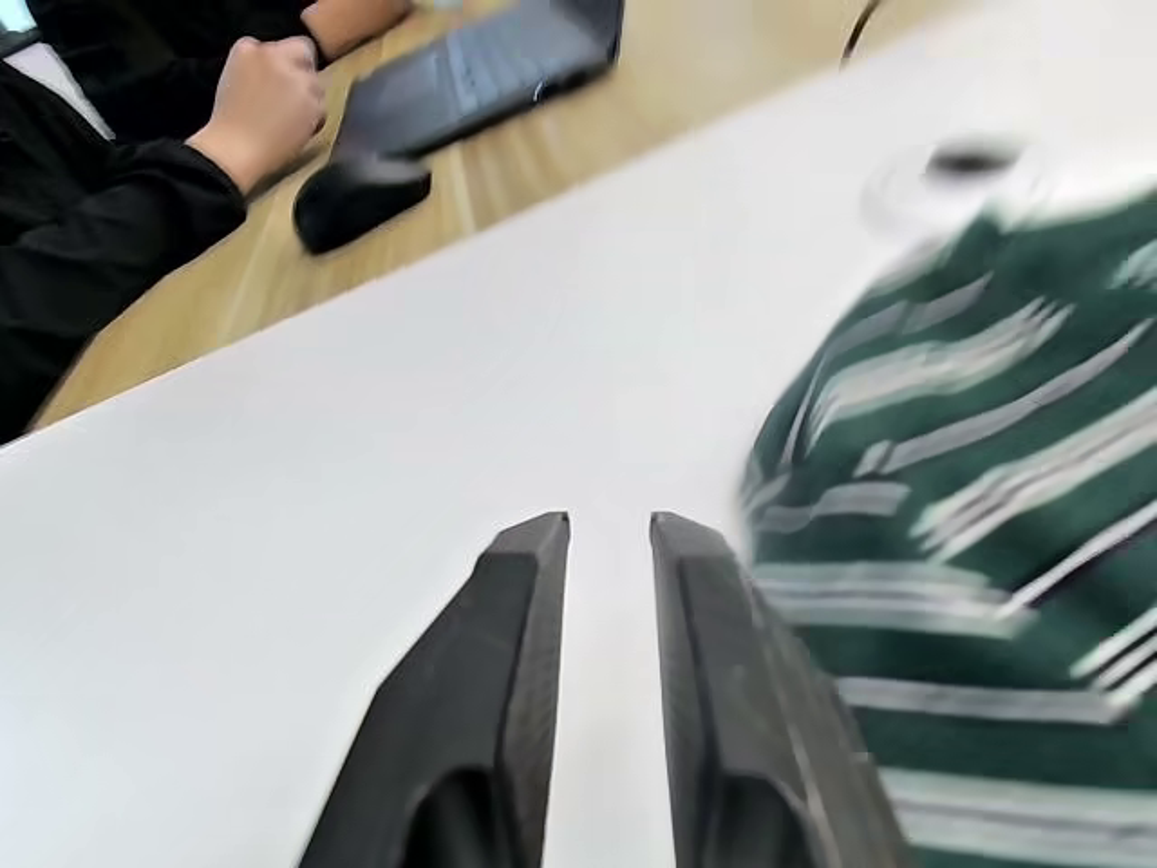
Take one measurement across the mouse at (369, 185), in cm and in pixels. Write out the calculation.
Real size ≈ 8.9 cm
Edges: (294, 228), (412, 161)
Size in the image = √((412 − 294)² + (228 − 161)²) = 136 px
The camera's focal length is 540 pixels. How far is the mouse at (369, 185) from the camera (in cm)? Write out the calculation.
Depth = focal length × real size ÷ size in the image = 540 × 8.9 ÷ 136 = 35.3 cm
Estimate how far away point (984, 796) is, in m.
0.10
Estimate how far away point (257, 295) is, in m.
0.35
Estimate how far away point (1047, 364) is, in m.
0.14
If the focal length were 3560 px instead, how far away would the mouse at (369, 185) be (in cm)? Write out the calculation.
Depth = focal length × real size ÷ size in the image = 3560 × 8.9 ÷ 136 = 233.0 cm
